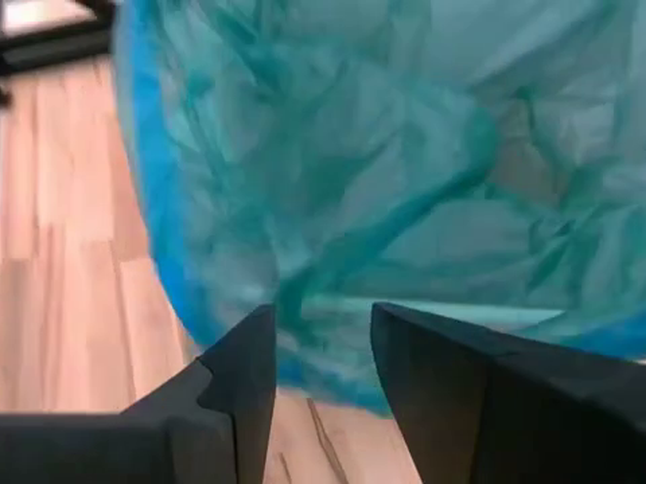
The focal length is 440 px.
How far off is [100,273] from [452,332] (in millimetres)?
454

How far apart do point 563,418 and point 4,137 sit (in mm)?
673

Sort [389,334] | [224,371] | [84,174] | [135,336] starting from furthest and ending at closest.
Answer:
[84,174]
[135,336]
[389,334]
[224,371]

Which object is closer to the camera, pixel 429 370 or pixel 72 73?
pixel 429 370

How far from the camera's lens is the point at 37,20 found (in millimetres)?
637

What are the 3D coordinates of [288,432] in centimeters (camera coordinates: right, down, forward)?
(-3.1, 16.8, 38.0)

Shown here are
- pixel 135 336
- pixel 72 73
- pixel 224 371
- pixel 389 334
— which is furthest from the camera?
pixel 72 73

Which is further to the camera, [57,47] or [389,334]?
[57,47]

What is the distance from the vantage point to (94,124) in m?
0.55

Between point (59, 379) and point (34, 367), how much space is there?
0.03 m

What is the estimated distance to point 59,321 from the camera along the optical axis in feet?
1.37

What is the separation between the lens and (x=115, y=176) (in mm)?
507

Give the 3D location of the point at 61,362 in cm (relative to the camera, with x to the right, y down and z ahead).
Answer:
(-25.5, 11.7, 39.9)

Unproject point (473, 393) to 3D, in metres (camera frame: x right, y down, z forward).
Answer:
(0.023, 0.023, 0.068)

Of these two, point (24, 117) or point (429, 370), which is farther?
point (24, 117)

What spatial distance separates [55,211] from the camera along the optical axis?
0.48m

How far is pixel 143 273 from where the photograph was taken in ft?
1.47

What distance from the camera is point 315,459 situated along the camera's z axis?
371 mm

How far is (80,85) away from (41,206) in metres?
0.20

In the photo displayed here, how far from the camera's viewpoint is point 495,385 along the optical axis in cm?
6.3

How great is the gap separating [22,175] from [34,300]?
177mm

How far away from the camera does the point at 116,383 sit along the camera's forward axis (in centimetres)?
39.2

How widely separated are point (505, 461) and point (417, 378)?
25mm
